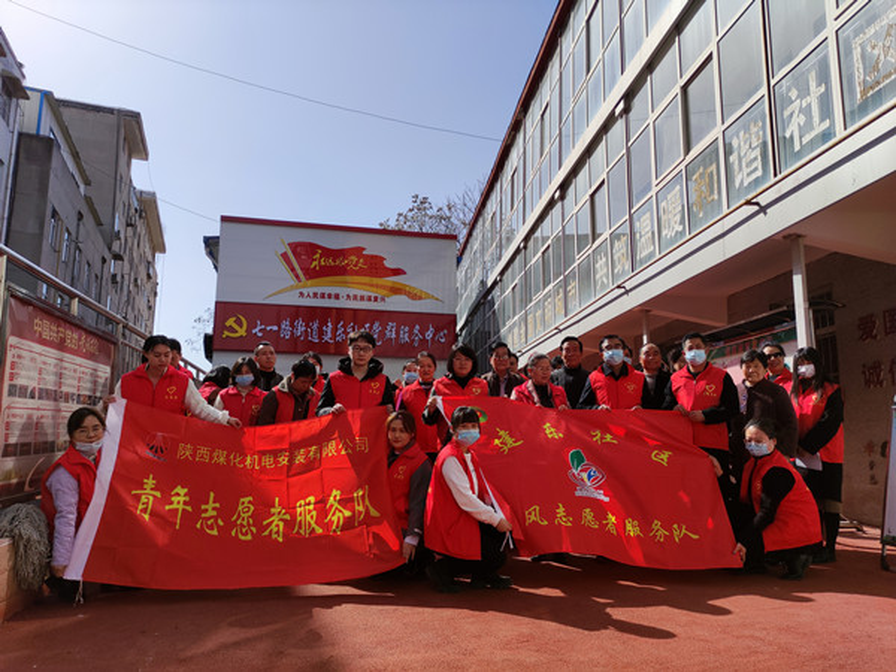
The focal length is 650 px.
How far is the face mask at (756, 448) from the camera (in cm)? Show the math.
Endpoints: (746, 448), (770, 451)
True size ≈ 16.0 cm
Apparent size = √((770 - 746)² + (451 - 448)²) = 24 px
Distance = focal length × true size / apparent size = 650 × 16.0 / 24 = 433.3 cm
